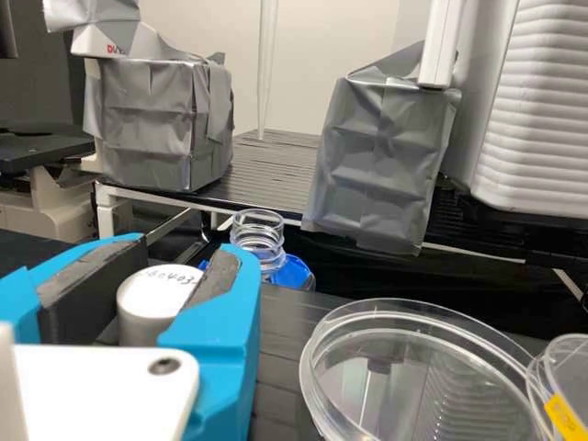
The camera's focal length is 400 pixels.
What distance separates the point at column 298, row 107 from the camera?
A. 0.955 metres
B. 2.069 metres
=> A
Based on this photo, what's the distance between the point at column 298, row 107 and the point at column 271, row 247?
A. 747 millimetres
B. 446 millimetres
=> A
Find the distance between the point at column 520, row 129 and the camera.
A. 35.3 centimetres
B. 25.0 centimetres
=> B
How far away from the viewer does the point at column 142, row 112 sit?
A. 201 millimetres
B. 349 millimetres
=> B
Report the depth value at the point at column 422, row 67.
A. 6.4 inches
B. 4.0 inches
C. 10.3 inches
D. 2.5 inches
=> C
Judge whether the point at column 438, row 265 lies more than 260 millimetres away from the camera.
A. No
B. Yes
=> B
